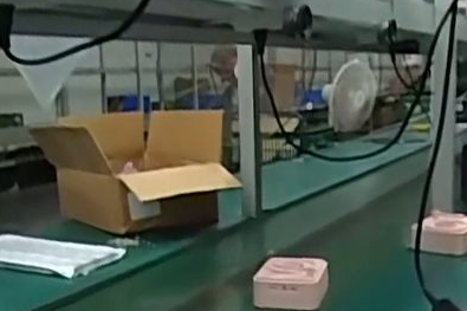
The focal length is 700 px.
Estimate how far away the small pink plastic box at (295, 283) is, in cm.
106.6
